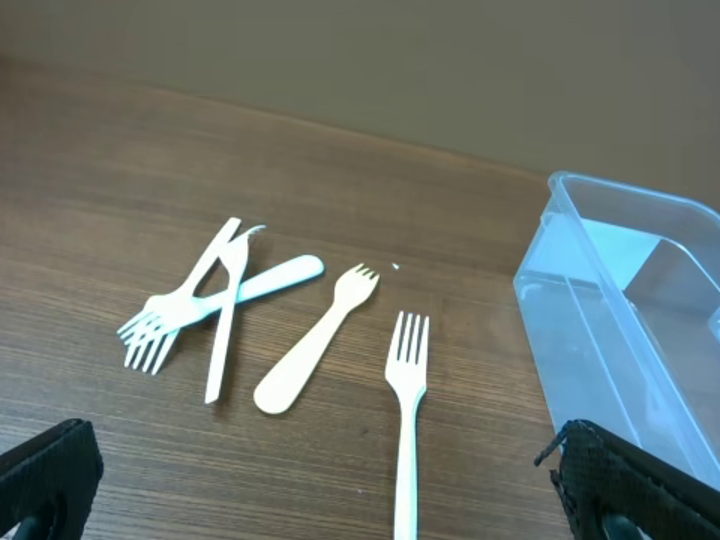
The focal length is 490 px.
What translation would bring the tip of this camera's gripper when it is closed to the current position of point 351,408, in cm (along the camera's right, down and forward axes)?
(0.1, 4.8, 19.3)

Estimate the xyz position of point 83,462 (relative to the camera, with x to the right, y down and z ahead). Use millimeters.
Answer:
(-52, 36, 88)

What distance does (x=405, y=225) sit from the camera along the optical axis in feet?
1.50

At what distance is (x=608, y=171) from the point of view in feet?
2.01

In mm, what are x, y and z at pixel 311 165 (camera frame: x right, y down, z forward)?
(-52, -109, 508)

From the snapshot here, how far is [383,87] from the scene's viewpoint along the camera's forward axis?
0.56m

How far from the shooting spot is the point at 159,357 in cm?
28.0

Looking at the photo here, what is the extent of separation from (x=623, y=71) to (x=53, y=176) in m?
0.58

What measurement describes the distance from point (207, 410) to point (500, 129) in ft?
1.56

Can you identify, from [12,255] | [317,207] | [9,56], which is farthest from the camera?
[9,56]

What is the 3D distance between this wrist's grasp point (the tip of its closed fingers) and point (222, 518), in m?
0.16

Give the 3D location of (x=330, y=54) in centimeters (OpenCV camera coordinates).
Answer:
(-3.3, -24.2, 54.6)

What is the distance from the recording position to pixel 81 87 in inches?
21.23

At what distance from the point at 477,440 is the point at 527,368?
0.08 meters

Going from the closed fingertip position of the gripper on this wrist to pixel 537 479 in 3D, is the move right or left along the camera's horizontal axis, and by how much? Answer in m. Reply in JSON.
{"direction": "right", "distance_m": 0.107}

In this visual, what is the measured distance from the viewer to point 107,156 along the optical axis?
1.447ft

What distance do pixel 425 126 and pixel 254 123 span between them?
20.3 cm

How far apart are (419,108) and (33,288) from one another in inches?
17.44

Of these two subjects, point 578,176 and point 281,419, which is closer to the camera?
point 281,419

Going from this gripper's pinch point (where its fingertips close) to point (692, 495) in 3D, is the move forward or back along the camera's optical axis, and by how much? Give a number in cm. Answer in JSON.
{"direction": "back", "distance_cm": 2.9}

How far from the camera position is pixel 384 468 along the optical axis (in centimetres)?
26.3

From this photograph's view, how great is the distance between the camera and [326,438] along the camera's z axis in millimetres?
269

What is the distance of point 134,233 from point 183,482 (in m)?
0.21

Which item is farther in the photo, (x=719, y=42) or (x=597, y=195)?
(x=719, y=42)

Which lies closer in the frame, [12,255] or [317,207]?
[12,255]

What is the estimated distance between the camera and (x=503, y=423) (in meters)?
0.30

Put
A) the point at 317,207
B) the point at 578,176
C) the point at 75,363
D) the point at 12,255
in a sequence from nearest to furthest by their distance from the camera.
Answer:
the point at 75,363
the point at 12,255
the point at 578,176
the point at 317,207
